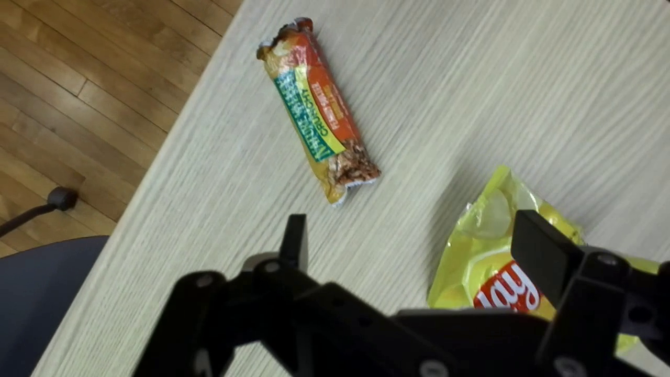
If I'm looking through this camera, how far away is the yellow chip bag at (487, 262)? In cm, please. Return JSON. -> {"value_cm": 25.7}
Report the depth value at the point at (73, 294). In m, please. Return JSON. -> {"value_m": 0.603}
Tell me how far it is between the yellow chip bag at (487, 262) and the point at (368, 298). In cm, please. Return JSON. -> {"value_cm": 10.4}
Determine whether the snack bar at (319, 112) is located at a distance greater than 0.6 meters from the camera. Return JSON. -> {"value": false}
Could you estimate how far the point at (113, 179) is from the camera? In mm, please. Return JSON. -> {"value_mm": 1082}
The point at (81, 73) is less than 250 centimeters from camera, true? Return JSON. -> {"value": true}
